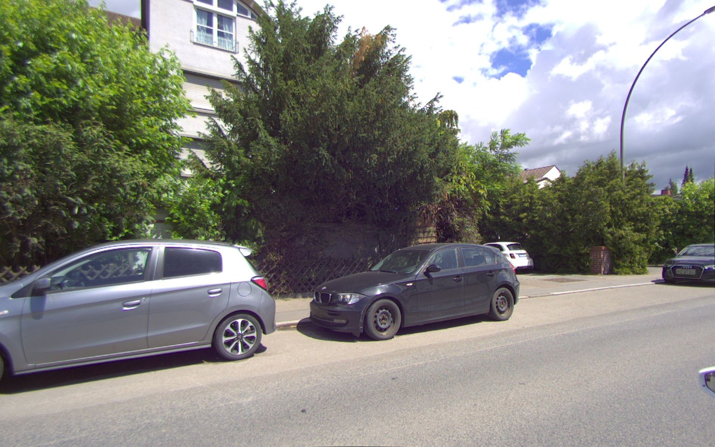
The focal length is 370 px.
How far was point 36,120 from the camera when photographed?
689cm

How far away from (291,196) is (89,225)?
4191 millimetres

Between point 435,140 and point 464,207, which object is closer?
point 435,140

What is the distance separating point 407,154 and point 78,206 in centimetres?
653

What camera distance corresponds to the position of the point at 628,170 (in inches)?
661

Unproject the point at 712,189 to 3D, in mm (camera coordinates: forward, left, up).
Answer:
(20283, -19487, 1966)

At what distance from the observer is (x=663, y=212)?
2118 cm

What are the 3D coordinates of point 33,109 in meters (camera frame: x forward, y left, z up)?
(6.91, 6.16, 2.11)

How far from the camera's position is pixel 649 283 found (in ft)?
40.1

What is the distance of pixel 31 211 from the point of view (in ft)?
21.0

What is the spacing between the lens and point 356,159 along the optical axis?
8276 mm

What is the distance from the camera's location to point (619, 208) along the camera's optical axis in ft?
52.1

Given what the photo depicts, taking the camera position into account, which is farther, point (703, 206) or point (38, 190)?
point (703, 206)

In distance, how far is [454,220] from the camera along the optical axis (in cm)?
1115

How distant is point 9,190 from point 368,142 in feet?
21.4

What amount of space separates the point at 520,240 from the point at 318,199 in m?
14.2

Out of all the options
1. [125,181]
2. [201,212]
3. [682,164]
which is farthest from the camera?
[682,164]

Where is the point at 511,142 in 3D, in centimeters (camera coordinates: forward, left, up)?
(1402, -580, 306)

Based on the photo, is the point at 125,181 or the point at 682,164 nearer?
the point at 125,181

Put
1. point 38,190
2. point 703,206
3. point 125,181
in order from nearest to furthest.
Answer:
point 38,190 < point 125,181 < point 703,206

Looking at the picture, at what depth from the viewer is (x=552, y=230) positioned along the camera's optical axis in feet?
56.5

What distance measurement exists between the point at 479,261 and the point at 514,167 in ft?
27.0

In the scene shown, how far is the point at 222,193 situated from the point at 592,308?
8491mm
